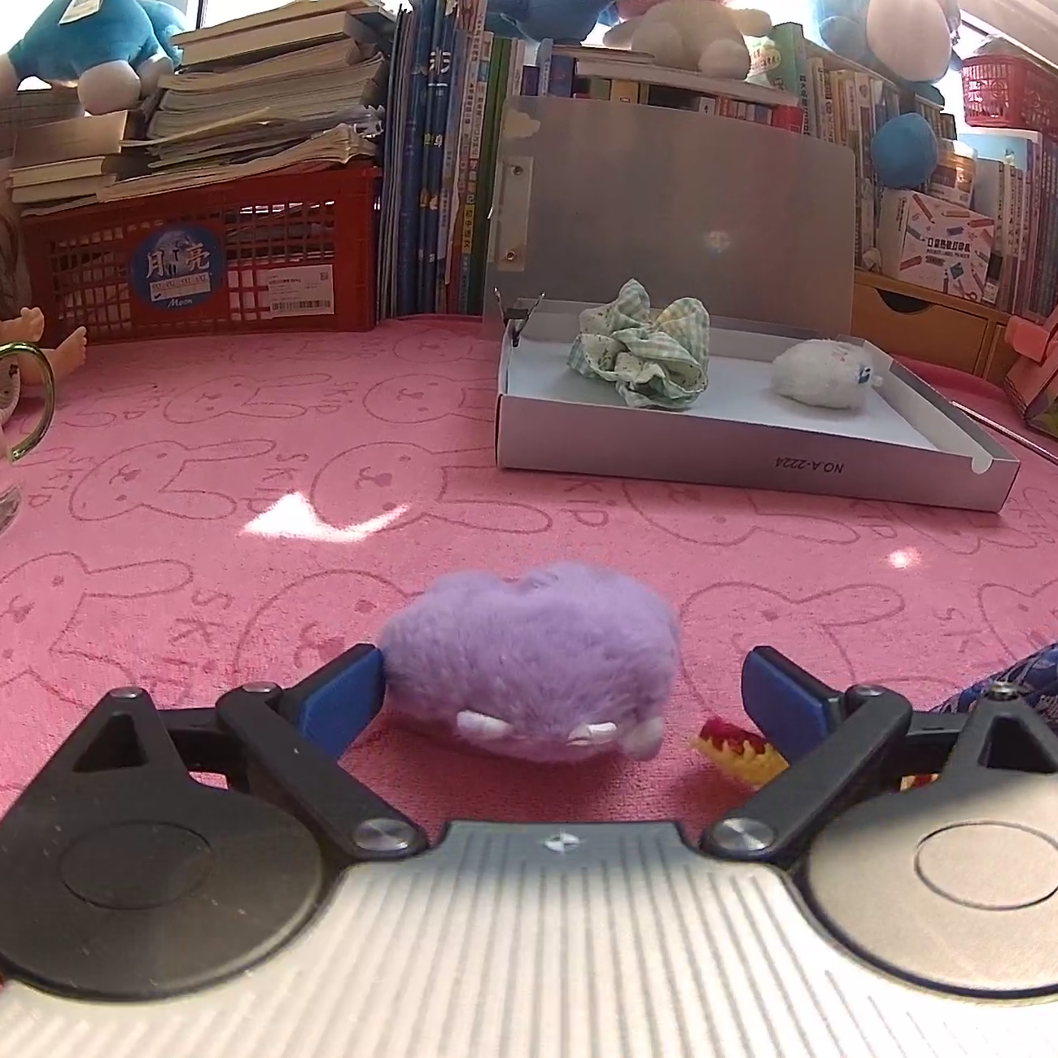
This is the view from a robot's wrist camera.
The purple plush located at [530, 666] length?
Around 2.7 inches, longest side.
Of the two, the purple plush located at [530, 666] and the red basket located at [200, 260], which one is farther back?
Probably the red basket.
